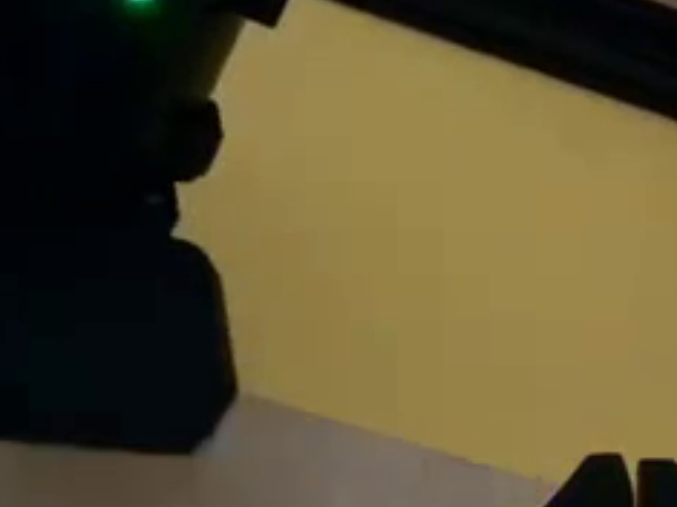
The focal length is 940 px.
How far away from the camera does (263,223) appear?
35.0cm

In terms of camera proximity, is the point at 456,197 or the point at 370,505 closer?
the point at 370,505

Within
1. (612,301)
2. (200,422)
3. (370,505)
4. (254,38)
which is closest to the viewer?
(200,422)

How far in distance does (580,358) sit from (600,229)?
74mm

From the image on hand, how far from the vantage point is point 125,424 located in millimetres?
189

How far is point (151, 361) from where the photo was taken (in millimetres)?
188

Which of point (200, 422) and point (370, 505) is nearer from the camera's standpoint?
point (200, 422)

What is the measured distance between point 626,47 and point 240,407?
0.904ft

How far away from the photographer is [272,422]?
28.7cm

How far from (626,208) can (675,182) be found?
0.120 feet

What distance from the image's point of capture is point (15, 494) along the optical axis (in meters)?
0.263

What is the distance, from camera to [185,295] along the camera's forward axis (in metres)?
0.199

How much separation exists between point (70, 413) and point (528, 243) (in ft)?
0.716

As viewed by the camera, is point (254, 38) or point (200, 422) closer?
point (200, 422)

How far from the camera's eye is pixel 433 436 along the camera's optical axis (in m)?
0.290

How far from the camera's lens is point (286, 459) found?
0.914 feet

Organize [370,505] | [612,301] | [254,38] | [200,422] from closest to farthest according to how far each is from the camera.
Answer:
1. [200,422]
2. [370,505]
3. [612,301]
4. [254,38]

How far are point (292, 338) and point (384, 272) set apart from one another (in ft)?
0.153

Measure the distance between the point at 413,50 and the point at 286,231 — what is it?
14.0 cm

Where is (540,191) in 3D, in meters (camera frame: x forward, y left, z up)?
(0.385, -0.084, 0.026)

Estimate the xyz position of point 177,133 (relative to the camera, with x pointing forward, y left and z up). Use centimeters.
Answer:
(22.6, 3.5, 2.6)

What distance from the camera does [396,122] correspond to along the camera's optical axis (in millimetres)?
404

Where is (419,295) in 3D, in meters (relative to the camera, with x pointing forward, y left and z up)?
(0.333, -0.029, -0.015)
